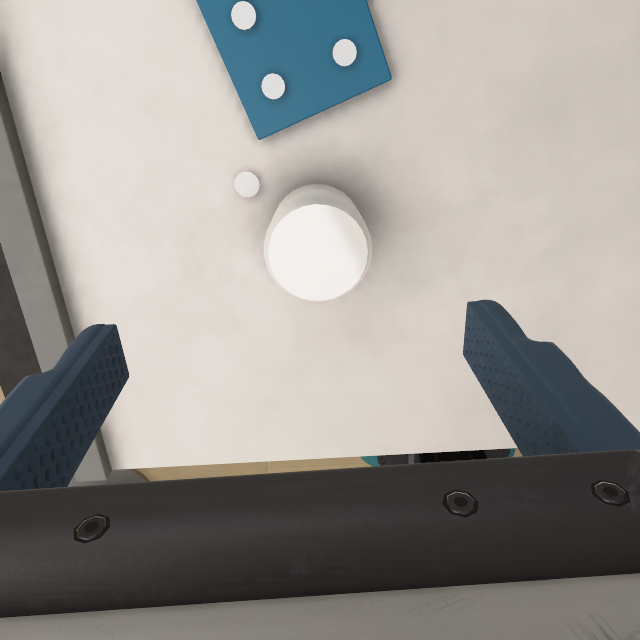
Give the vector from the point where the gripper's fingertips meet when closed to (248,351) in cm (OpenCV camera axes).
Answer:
(-7.7, 3.1, 43.4)

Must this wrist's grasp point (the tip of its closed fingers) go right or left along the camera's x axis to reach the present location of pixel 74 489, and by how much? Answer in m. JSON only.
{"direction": "left", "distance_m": 0.029}

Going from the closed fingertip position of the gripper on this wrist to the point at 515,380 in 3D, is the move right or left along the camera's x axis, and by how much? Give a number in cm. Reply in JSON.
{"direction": "right", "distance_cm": 5.6}

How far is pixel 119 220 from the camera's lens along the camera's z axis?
20.94 inches

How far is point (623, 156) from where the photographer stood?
51.4 cm

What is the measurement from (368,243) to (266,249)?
92 millimetres

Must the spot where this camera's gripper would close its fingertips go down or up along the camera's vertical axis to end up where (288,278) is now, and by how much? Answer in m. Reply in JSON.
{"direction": "up", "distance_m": 0.044}

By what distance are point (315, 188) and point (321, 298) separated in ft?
0.360

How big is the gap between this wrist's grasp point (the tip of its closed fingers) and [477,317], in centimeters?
5.8

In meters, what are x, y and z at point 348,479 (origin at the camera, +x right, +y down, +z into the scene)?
(0.004, 0.024, 0.074)

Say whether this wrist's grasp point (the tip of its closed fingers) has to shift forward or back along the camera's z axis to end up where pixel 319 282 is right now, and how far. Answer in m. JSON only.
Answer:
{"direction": "forward", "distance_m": 0.300}

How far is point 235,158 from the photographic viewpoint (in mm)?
508

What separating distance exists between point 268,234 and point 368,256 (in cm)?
9.3

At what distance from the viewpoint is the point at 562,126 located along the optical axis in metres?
0.501

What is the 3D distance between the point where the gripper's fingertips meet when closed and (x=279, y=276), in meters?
0.302

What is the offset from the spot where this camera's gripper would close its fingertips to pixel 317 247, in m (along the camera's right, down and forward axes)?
(0.006, -0.071, 0.286)

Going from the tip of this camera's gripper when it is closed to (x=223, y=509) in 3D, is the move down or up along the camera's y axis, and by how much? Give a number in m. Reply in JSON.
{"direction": "down", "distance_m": 0.020}

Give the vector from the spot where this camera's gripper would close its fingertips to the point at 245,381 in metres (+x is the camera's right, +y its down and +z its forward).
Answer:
(-0.083, 0.069, 0.450)

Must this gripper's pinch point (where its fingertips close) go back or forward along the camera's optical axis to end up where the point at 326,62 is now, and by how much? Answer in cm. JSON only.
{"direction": "forward", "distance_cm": 30.1}

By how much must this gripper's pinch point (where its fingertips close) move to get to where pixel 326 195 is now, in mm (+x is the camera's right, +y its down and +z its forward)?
(14, -118, 286)
